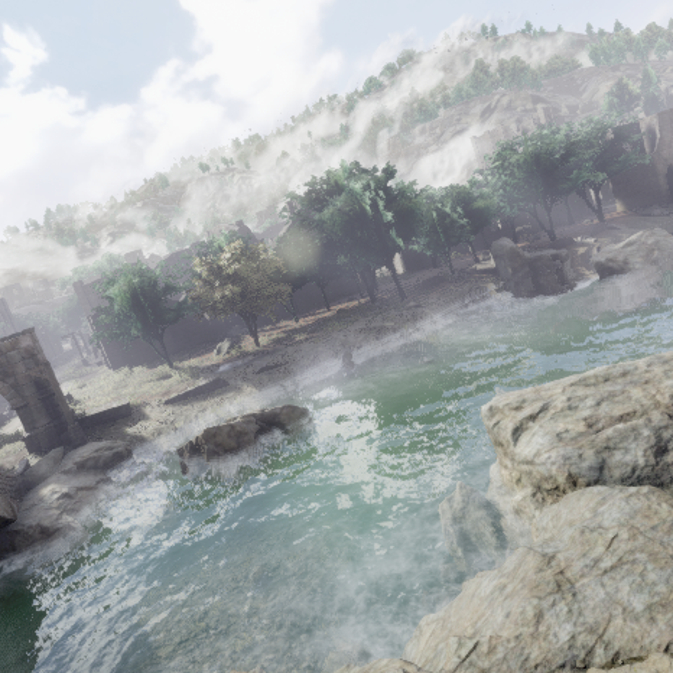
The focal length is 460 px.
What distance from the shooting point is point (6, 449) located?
84.2 feet

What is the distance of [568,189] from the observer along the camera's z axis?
46229 millimetres

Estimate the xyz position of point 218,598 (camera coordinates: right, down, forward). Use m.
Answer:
(-3.22, 7.02, 12.84)

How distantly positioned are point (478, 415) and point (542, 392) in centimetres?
767

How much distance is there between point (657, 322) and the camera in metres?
25.9

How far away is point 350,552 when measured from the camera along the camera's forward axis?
1378 cm

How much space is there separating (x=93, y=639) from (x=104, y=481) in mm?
8780

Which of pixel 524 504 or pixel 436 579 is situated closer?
pixel 524 504

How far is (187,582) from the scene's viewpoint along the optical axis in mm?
13895

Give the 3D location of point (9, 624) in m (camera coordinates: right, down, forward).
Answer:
(-10.23, 8.93, 14.49)

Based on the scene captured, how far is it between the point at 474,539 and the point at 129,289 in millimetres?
29128

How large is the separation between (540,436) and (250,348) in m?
27.3

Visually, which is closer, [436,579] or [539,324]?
[436,579]

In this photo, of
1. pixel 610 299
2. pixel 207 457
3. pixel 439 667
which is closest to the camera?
pixel 439 667

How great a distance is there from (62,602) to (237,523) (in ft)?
19.1

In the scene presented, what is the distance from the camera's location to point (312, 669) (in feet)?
33.7

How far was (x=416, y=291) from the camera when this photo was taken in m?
42.8

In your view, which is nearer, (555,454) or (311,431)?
(555,454)

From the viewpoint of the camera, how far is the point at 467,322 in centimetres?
3314

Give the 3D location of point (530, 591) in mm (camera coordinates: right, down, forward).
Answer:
(2959, 3892, 7639)

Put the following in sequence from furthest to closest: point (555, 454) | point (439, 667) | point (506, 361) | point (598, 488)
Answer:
point (506, 361), point (555, 454), point (598, 488), point (439, 667)

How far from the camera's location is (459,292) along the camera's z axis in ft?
131

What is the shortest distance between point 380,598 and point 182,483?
10.4 metres
